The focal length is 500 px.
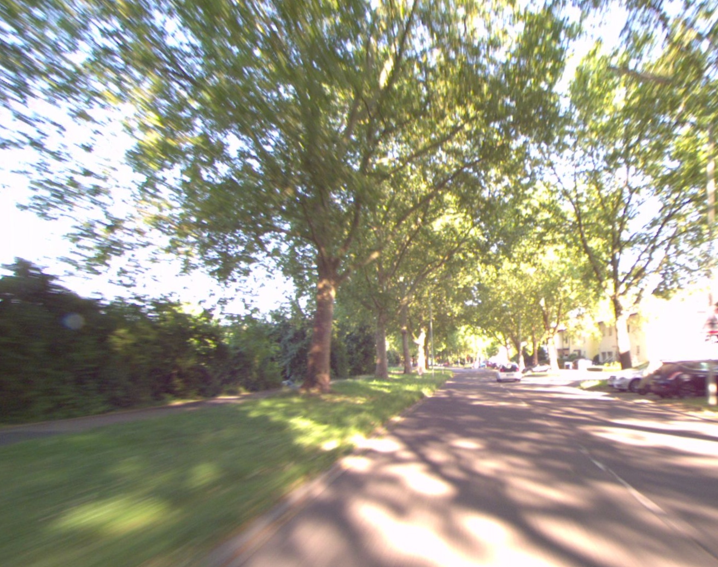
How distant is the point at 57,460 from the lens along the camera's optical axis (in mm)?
8448

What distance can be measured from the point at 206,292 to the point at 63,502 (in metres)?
16.8

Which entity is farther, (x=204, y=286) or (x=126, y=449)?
(x=204, y=286)

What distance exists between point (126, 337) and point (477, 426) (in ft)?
42.9

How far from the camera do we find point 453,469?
7.13m

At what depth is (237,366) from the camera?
2665 cm

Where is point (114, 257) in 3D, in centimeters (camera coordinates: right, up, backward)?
(-757, 63, -1883)

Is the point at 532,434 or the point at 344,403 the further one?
the point at 344,403

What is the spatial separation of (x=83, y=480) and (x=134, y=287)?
1376cm

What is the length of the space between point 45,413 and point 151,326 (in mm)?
6689

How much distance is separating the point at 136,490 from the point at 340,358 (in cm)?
3805

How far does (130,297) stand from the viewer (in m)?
19.9

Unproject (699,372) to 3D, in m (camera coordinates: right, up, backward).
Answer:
(11.24, -2.80, -14.24)

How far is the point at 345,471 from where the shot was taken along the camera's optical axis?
25.4 ft

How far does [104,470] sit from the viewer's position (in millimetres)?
7601

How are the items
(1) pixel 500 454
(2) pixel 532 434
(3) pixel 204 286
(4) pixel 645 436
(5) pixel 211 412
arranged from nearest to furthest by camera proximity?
(1) pixel 500 454
(4) pixel 645 436
(2) pixel 532 434
(5) pixel 211 412
(3) pixel 204 286

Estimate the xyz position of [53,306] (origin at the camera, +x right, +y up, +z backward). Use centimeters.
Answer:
(-834, -87, -1666)

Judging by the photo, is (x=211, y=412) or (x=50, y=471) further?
(x=211, y=412)

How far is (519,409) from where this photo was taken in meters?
14.9

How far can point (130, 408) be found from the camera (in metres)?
20.3

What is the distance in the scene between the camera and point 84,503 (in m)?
5.98

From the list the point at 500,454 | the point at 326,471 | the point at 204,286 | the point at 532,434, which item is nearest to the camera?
the point at 326,471

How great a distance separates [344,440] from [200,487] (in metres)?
3.88
